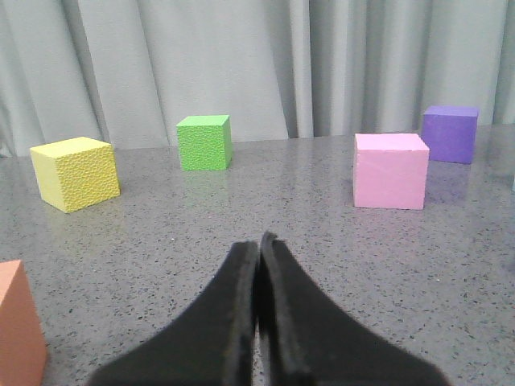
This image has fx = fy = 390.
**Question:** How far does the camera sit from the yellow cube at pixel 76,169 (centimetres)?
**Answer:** 40.0cm

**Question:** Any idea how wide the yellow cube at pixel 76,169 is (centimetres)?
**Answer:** 8.2cm

